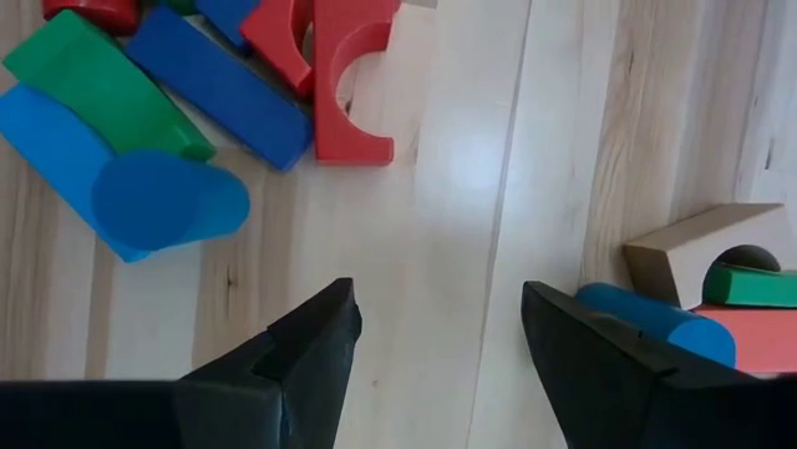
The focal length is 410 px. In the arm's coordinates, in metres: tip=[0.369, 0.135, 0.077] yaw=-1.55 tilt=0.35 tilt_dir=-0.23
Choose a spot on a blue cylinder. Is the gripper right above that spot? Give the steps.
Blue cylinder: pixel (168, 198)
Spot straight below the gripper: (412, 265)
Error right in the picture ≈ -0.078 m
Error up in the picture ≈ 0.028 m
Picture right, in the arm's axes = (cos(yaw), sin(yaw)) = (cos(-1.55), sin(-1.55)) = (0.021, -1.000)
Picture up, in the arm's axes = (-sin(yaw), cos(yaw)) = (1.000, 0.021)
Move = error right * picture right + error up * picture up = -0.078 * (0.021, -1.000) + 0.028 * (1.000, 0.021) = (0.026, 0.079) m
New position = tip + move = (0.369, 0.135) + (0.026, 0.079) = (0.395, 0.214) m
Length of the move = sqrt(0.026^2 + 0.079^2) = 0.083 m
Lined up (within 0.02 m)? 0.083 >= 0.02, so no
